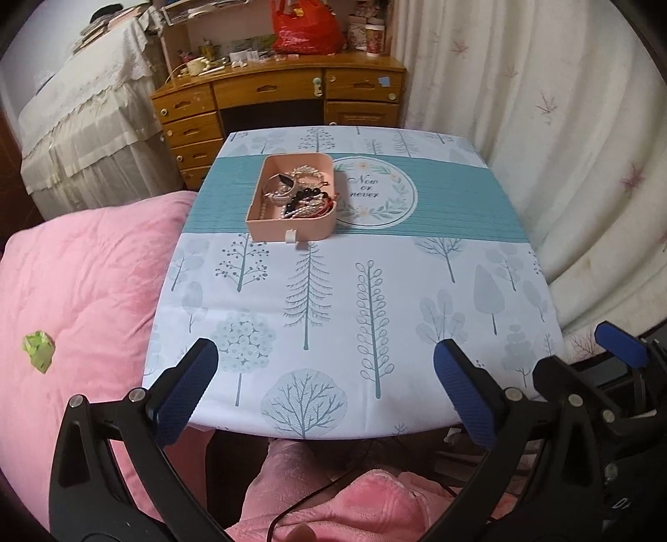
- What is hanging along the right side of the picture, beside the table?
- It is a long, pale curtain with small star-like flower patterns.
- Can you measure the pink tray at (288, 232) to pixel (520, 184)?
- About 49.9cm
- How much is the distance from the tangled jewelry at (298, 194) to pixel (244, 138)?
- About 30.4cm
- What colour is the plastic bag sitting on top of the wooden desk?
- The plastic bag is red.
- In this picture, how far from the camera is pixel (400, 381)?
- About 28.4cm
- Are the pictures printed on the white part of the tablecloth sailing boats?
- No, they're trees.
- What is the distance between the camera and the pink tray at (288, 232)?
- About 37.6cm
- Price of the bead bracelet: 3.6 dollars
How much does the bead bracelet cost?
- 3.6 dollars
